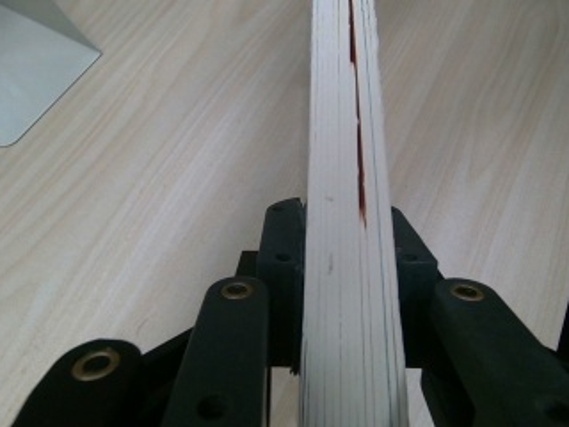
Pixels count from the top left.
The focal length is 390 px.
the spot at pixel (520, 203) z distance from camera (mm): 209
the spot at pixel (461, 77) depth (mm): 243
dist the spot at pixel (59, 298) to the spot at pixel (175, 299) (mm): 56
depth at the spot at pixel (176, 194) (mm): 212
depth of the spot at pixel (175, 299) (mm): 190
